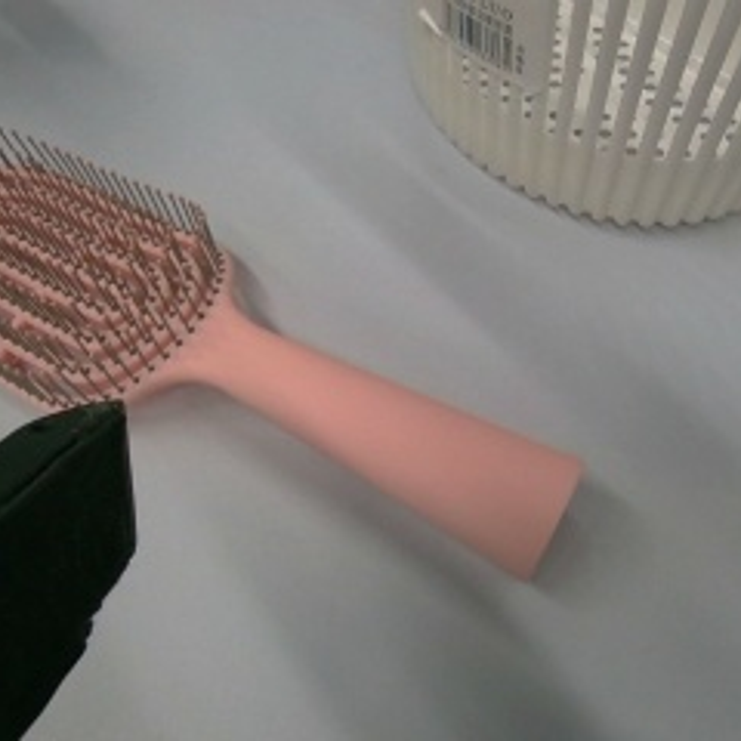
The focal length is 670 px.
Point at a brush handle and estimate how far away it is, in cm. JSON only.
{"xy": [470, 473], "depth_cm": 14.7}
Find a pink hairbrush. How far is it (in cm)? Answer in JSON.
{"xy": [47, 267], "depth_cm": 20.5}
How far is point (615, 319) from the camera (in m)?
0.19
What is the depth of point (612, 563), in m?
0.16
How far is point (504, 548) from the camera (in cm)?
14.5
